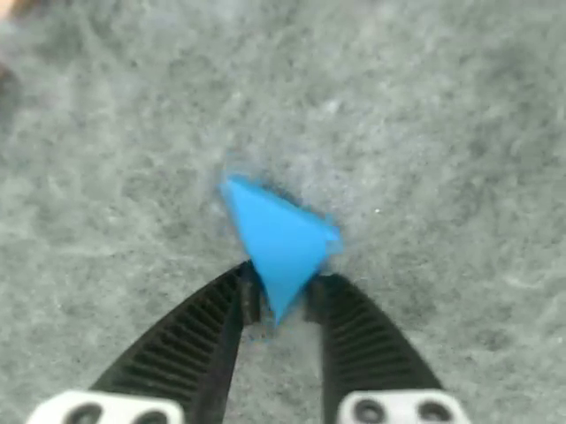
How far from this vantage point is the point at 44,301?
0.378ft

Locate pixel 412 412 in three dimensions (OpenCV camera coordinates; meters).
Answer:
(0.022, 0.037, 0.074)

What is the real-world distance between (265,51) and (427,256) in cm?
7.3

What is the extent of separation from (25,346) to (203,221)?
0.228 ft

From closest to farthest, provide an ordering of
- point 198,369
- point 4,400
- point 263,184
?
point 198,369 < point 263,184 < point 4,400

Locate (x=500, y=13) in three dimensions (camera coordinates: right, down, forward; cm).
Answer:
(4.8, -4.6, 9.3)

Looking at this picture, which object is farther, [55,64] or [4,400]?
[4,400]

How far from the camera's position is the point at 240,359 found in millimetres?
129

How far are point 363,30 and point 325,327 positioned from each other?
0.235 feet

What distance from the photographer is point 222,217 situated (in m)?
0.109

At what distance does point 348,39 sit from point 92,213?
7.8 centimetres

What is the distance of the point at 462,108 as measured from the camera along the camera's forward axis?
10.1cm

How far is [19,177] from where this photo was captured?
0.100 metres

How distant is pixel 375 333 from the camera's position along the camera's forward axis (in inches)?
3.82

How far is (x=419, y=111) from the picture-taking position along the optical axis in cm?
10.1

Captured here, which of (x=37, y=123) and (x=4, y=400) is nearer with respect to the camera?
(x=37, y=123)

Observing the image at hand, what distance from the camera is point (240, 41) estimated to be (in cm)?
9.1

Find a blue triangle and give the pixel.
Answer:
[282,238]
